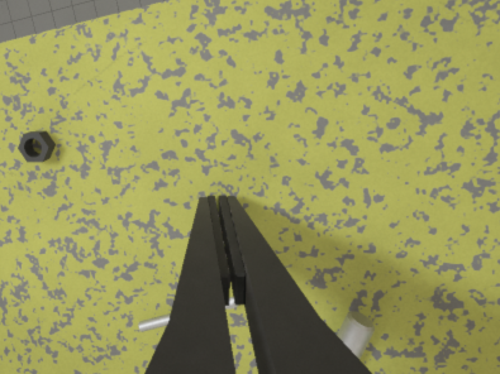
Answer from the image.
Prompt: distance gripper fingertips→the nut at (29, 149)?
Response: ~65 mm

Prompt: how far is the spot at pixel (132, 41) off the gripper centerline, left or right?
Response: left by 26 mm

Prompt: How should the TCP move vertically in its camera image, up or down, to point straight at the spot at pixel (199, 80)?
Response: up

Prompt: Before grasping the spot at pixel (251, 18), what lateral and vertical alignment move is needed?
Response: right by 10 mm; up by 57 mm

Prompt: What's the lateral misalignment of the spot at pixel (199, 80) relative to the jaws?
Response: left by 5 mm

